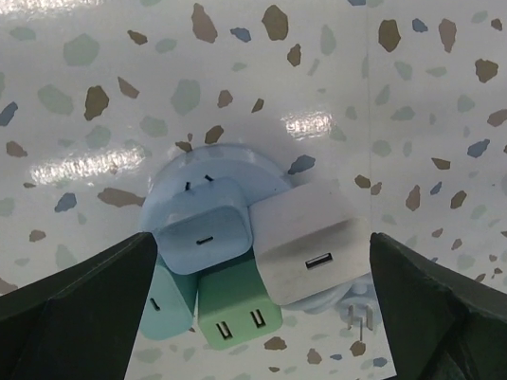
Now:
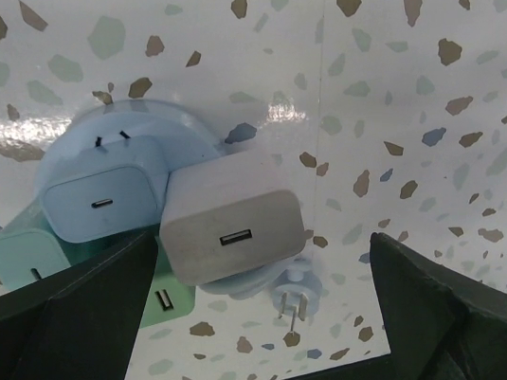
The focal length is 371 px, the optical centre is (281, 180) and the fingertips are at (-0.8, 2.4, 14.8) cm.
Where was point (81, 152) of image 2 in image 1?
[175, 196]
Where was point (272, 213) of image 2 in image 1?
[348, 237]
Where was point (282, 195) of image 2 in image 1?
[355, 221]
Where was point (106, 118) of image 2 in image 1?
[191, 165]
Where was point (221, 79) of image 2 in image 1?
[281, 119]
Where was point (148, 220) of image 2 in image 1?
[242, 251]
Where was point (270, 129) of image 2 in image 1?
[327, 157]
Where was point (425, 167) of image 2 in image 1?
[473, 177]
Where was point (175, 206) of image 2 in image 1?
[264, 237]
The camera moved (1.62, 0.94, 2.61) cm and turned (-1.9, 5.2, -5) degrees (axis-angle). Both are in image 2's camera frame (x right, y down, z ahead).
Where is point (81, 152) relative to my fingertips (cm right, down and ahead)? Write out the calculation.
Same point in image 1: (175, 196)
Lens distortion: small
Corrected for the turn = (175, 196) rotated by (1.9, -5.2, 5) degrees = (137, 173)
Shift in x = 137 - 81 = 56 px
Pixels from centre = 137 - 281 = -144 px
Depth = (focal length · move right - pixels from centre · move ahead) / shift = (371 · 1.62 - (-144) · 2.61) / 56 = (601.02 - (-375.84)) / 56 = 976.86 / 56 = 17.4 cm
Right of the camera = (x - centre x) · depth / focal length = (81 - 281) · 17.4 / 371 = -9.4 cm
Down from the camera = (y - centre y) · depth / focal length = (152 - 180) · 17.4 / 371 = -1.3 cm
From the fingertips = (right, down, depth) - fingertips = (-9.4, -1.3, 17.4) - (-0.8, 2.4, 14.8) = (-8.6, -3.7, 2.6) cm
Between the fingers? no
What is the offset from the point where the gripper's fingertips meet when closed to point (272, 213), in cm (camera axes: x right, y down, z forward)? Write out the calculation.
Same point in image 1: (348, 237)
Lens distortion: small
Corrected for the turn = (348, 237) rotated by (1.9, -5.2, 5) degrees = (309, 228)
Shift in x = 309 - 272 = 37 px
Pixels from centre = 309 - 281 = 28 px
Depth = (focal length · move right - pixels from centre · move ahead) / shift = (371 · 1.62 - 28 · 2.61) / 37 = (601.02 - 73.08) / 37 = 527.94 / 37 = 14.3 cm
Right of the camera = (x - centre x) · depth / focal length = (272 - 281) · 14.3 / 371 = -0.3 cm
Down from the camera = (y - centre y) · depth / focal length = (213 - 180) · 14.3 / 371 = 1.3 cm
From the fingertips = (right, down, depth) - fingertips = (-0.3, 1.3, 14.3) - (-0.8, 2.4, 14.8) = (0.5, -1.1, -0.5) cm
Between the fingers? maybe
